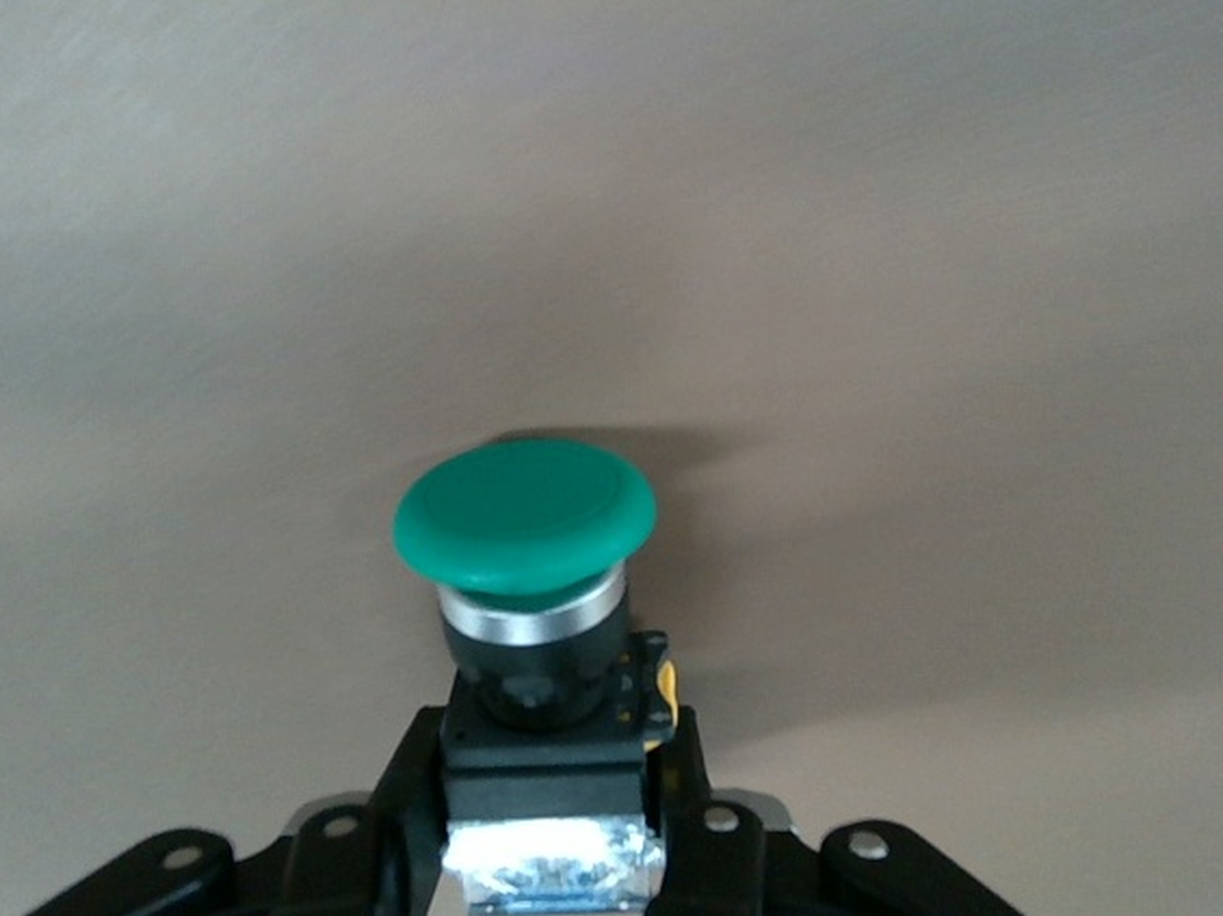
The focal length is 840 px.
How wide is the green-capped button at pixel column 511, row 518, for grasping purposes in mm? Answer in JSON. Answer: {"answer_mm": 37}
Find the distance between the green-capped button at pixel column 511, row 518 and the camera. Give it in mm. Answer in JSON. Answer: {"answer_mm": 117}
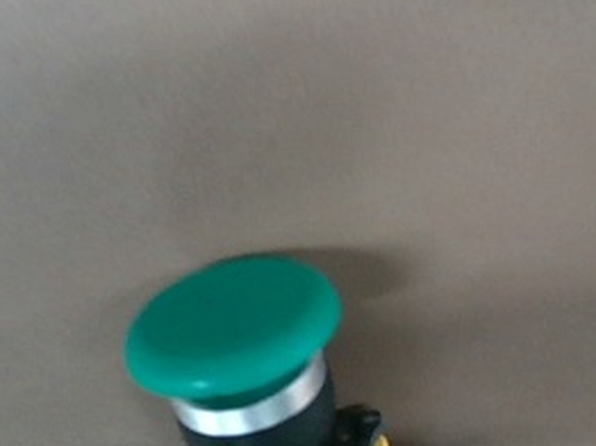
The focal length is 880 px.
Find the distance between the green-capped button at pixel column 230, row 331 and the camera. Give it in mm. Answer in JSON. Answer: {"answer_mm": 149}
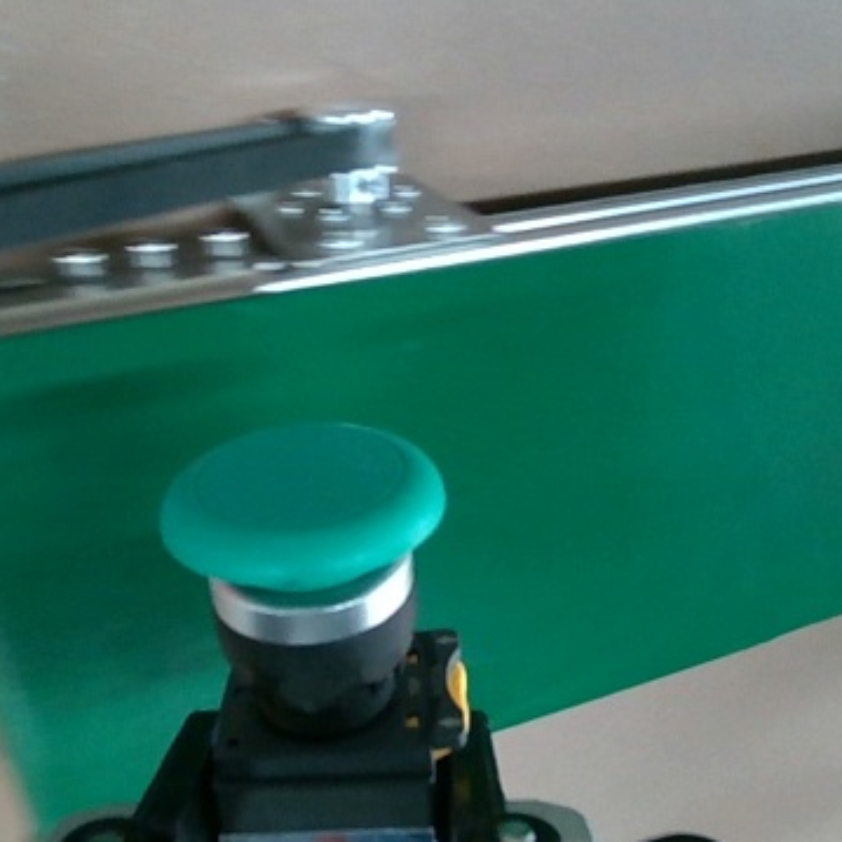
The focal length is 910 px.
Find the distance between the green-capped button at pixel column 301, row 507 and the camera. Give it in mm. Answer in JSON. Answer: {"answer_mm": 120}
